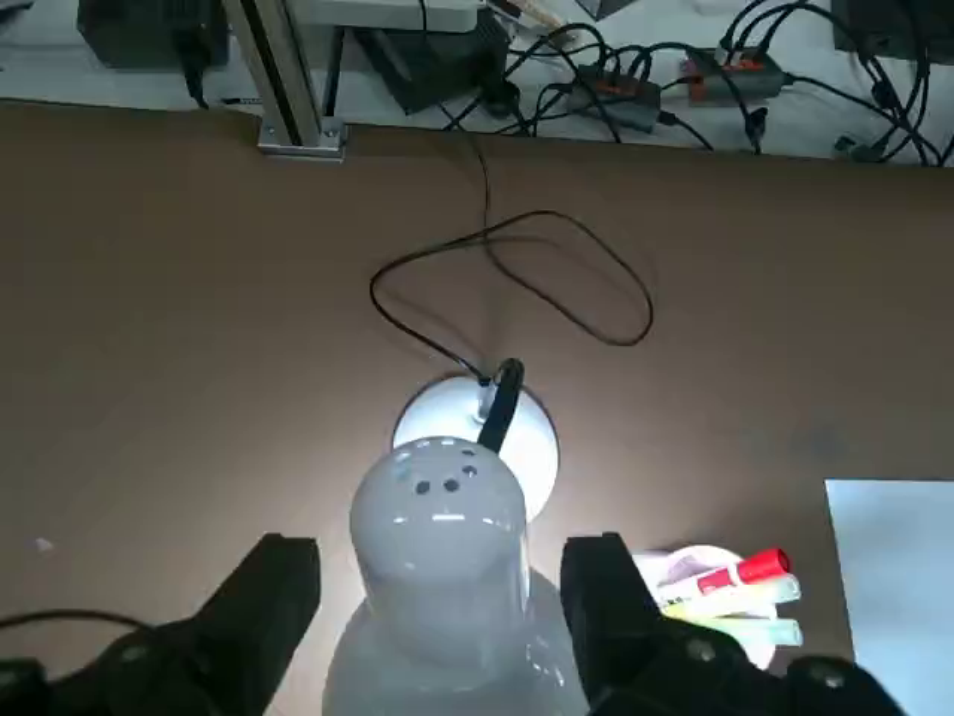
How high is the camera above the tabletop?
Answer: 48.9cm.
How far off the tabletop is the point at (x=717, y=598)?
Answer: 7.8cm.
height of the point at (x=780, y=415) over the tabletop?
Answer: 0.0cm.
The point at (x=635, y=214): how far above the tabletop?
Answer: 0.0cm.
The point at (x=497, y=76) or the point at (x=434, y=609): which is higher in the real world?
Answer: The point at (x=434, y=609).
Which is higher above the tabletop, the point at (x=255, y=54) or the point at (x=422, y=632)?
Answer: The point at (x=422, y=632).
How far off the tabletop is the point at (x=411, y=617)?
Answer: 31.8cm.
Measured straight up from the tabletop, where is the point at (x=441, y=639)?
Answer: 31.4cm.
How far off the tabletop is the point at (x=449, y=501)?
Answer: 33.4cm.
